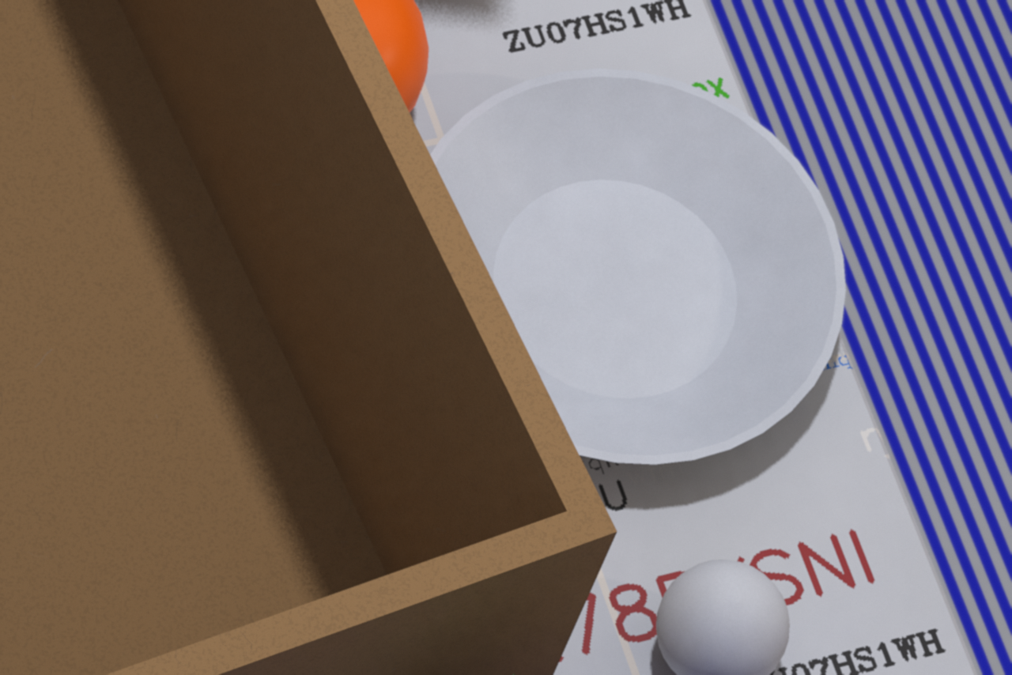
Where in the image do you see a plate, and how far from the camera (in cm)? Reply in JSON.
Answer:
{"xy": [650, 258], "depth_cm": 119.7}

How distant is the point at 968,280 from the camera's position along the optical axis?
232.8 cm

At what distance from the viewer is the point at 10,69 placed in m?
1.19

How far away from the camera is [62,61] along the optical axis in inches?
47.12

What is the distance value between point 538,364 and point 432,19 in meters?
0.13

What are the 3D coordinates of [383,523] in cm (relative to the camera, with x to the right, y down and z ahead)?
(-3.6, 5.5, 111.8)

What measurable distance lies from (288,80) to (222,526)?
0.477 feet

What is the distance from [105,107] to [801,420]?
0.24 metres

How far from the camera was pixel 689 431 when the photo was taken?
3.794ft

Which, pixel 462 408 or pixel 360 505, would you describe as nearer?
pixel 462 408

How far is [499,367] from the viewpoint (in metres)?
0.98

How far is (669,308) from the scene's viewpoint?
3.902 ft

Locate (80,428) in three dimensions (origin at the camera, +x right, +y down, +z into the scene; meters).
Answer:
(-0.129, 0.027, 1.138)

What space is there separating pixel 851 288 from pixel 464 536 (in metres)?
1.28

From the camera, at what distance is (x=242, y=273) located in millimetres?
1172

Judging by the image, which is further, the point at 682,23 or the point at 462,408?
the point at 682,23

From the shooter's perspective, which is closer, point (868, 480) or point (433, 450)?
point (433, 450)

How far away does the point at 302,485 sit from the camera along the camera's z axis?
3.744 ft
